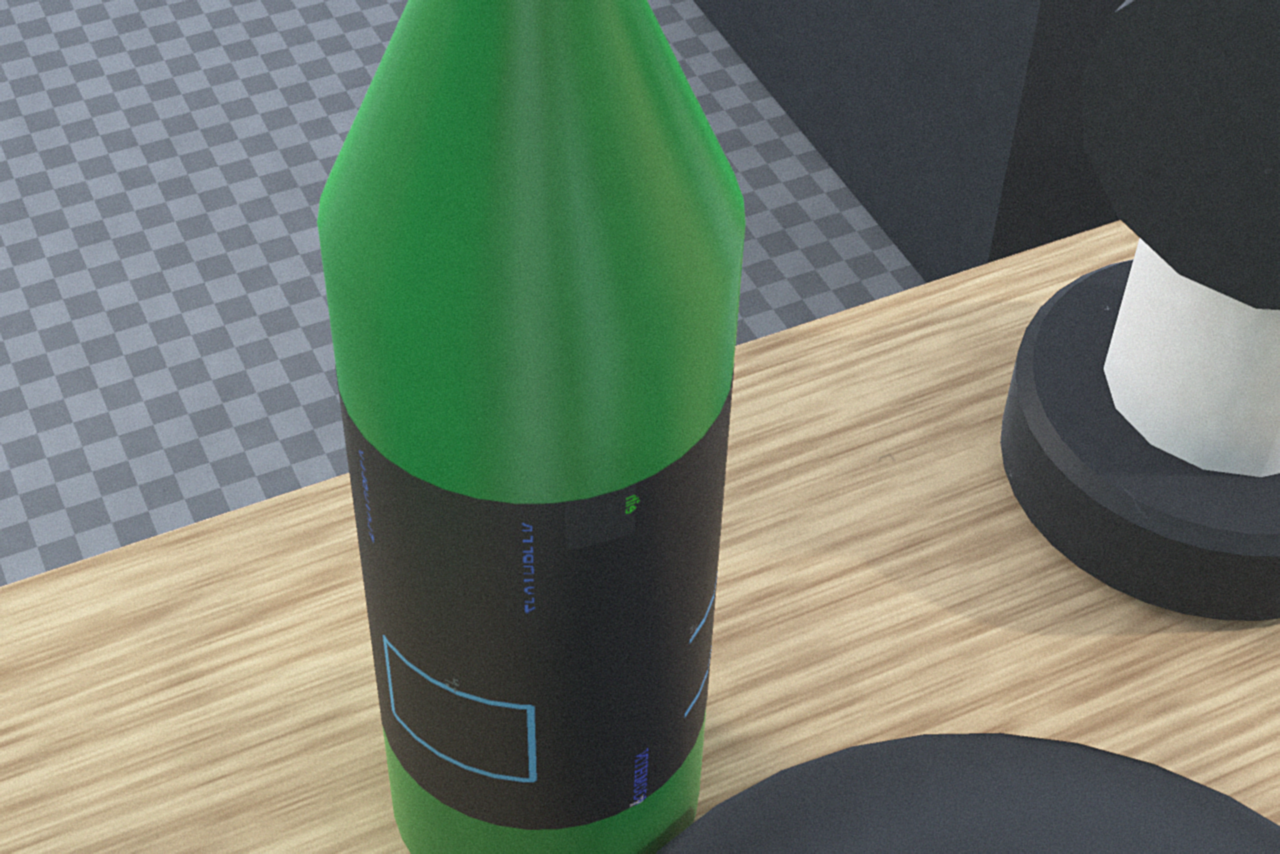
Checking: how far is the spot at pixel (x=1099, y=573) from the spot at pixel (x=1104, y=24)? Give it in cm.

Around 86.7cm.

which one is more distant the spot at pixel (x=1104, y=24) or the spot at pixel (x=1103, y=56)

Looks like the spot at pixel (x=1104, y=24).

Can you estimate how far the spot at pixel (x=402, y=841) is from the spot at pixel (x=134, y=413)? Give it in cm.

The distance is about 101.2cm.

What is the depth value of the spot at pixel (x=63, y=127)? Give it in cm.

Roughly 165.3cm from the viewpoint.

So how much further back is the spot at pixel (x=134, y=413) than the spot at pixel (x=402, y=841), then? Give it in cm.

It's 95.8cm farther away.

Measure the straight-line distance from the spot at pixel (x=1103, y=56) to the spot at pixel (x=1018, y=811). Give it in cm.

Roughly 17.6cm.

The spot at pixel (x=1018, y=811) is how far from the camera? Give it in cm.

It's roughly 46.9cm from the lens.

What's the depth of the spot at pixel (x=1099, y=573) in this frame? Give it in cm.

Roughly 53.1cm from the viewpoint.

